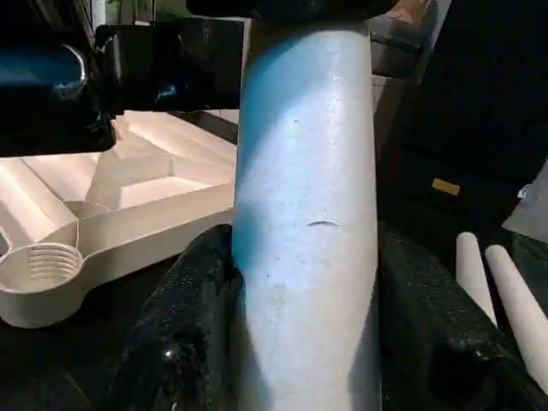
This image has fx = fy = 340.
Prompt: Verify: the spot at column 280, row 295 has smaller depth from the camera than the threaded round corner socket at column 30, row 273.
Response: yes

Prompt: Estimate the camera's range to the spot at column 263, row 255. Measure in mm.
Response: 85

Prompt: What's the range from the camera to the spot at column 346, row 354 (mm)?
Response: 79

Prompt: If you measured straight from the threaded round corner socket at column 30, row 273 to the spot at column 349, row 384 with a ruler, what would you get (mm)?
Response: 284

Prompt: What's the z-distance of the spot at column 283, row 126 from the camera (mm)?
Response: 92

Prompt: Need depth of the spot at column 349, row 384 from the camera. Measure in mm.
Response: 78

